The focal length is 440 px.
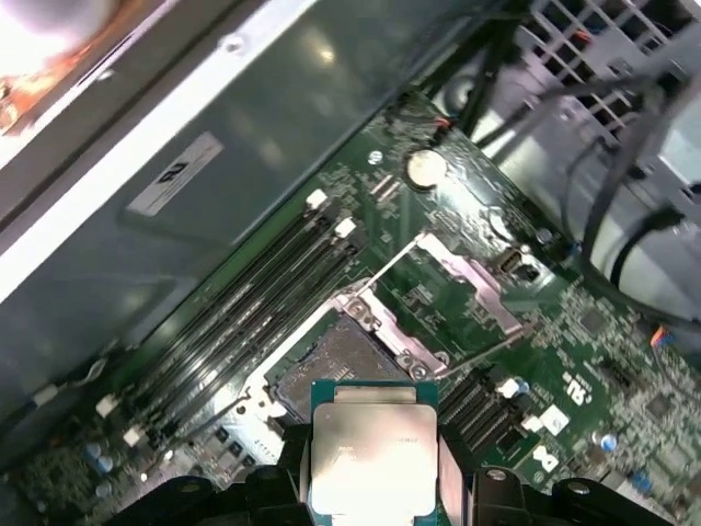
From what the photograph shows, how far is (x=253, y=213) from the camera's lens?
0.698 ft

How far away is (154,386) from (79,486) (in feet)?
0.223

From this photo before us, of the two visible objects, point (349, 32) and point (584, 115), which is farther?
point (584, 115)

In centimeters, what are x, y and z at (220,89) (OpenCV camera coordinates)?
(-2.5, -3.5, 8.5)

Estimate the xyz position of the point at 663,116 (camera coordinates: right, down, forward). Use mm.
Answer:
(119, -57, 162)

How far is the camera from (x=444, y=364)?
21.7cm

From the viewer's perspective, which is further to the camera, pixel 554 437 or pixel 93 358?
pixel 554 437

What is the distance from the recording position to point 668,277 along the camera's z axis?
248 mm

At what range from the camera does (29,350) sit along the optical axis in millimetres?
140

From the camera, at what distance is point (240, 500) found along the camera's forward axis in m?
0.104

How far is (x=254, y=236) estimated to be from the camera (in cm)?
23.3

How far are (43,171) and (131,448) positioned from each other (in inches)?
7.71

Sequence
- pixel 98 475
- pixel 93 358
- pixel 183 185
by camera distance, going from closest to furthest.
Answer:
pixel 183 185, pixel 93 358, pixel 98 475

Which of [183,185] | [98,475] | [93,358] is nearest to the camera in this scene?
[183,185]

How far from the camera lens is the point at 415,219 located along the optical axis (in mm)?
235

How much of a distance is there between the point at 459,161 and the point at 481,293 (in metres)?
0.072

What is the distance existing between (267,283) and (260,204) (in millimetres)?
43

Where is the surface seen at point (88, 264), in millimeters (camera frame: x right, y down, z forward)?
(-75, -1, 124)

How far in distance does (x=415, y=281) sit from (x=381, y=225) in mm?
35

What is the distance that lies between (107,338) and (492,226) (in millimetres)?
197

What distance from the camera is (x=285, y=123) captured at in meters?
0.155

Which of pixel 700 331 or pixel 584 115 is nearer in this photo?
pixel 700 331

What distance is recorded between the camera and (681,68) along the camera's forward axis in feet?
0.601
